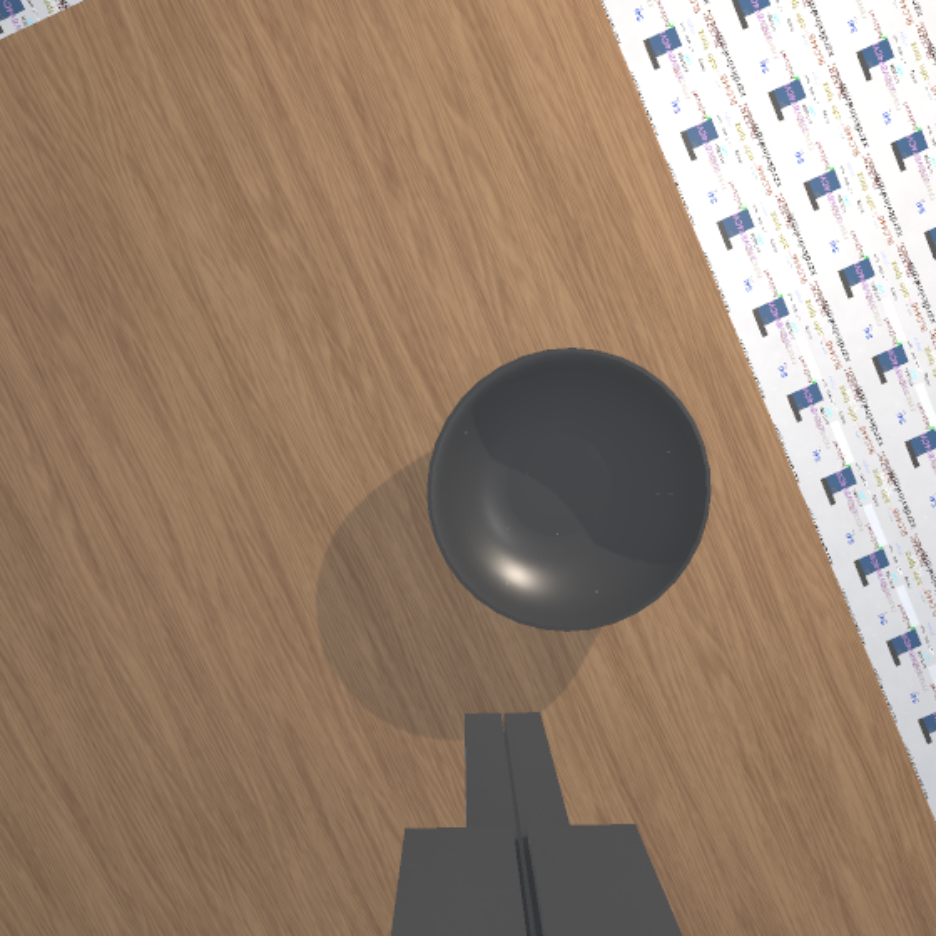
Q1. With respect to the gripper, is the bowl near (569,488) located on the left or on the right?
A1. Right.

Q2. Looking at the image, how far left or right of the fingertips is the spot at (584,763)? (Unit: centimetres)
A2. Right by 8.9 cm.

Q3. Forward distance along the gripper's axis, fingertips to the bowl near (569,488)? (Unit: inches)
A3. Around 12.5 in.

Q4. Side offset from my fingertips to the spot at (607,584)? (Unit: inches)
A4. Right by 4.0 in.

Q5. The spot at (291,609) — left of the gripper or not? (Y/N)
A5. Y.

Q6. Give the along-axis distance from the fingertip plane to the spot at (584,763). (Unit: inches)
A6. Around 12.5 in.

